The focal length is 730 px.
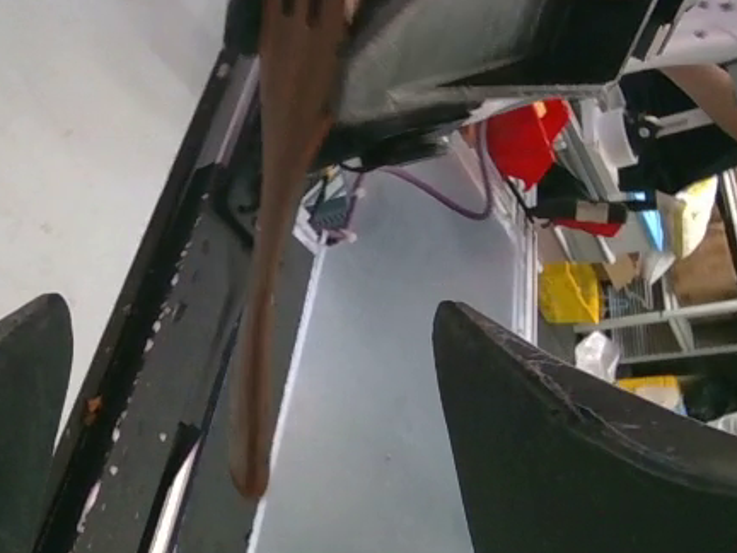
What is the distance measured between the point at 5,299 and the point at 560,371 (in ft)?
0.971

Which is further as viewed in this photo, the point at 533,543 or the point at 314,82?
the point at 314,82

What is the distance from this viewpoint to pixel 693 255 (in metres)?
4.497

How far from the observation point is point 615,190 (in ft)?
4.952

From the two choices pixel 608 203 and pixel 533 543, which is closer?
pixel 533 543

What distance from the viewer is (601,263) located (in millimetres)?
3944

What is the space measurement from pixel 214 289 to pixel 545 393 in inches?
14.99

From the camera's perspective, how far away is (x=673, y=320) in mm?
4511

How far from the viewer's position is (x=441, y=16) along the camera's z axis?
0.140m

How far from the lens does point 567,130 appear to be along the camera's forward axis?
1.349 m

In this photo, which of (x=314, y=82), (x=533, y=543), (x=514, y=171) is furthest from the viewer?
(x=514, y=171)

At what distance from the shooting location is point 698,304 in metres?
4.496

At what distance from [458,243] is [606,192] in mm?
758

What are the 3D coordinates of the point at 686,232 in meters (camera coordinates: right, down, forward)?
(1.516, -0.220, 3.812)

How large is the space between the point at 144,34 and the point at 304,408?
0.277 m

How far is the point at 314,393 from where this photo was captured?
1.764 feet

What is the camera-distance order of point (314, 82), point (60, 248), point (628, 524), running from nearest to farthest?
point (628, 524)
point (314, 82)
point (60, 248)

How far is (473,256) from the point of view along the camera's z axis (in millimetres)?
874

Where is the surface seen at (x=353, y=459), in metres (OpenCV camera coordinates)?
(-0.013, 0.137, 0.566)

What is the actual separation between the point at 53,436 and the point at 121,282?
27.7cm

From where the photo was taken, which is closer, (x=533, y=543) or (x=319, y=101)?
(x=533, y=543)

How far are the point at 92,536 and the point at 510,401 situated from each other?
11.98 inches

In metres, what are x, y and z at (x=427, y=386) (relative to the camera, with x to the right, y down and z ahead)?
(0.051, 0.101, 0.702)
